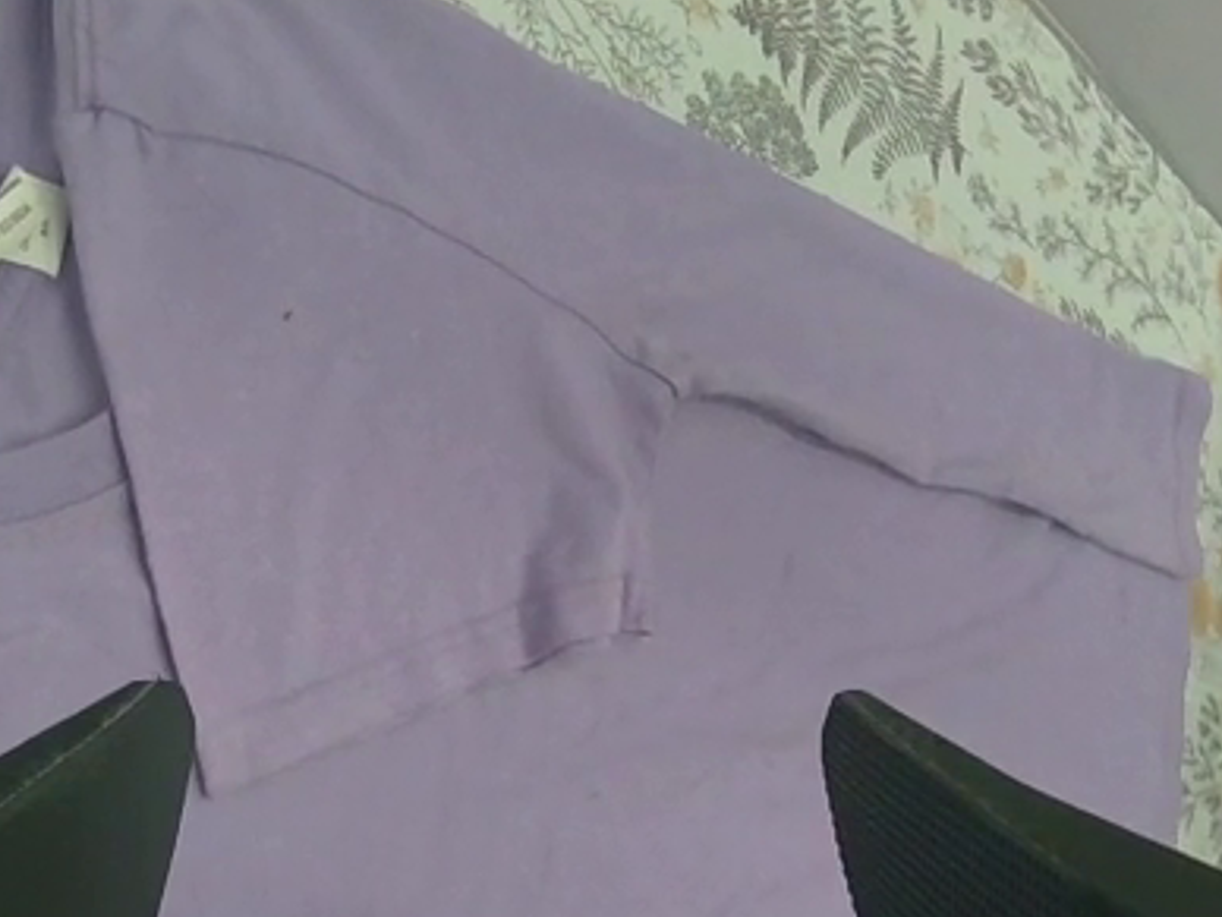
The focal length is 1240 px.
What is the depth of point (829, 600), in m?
0.511
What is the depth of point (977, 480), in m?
0.575
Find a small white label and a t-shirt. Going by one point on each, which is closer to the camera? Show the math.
Small white label: at (23, 231), depth ≈ 32.2 cm
T-shirt: at (445, 414), depth ≈ 40.3 cm
Comparison: 32.2 < 40.3
Answer: small white label
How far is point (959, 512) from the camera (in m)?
0.569
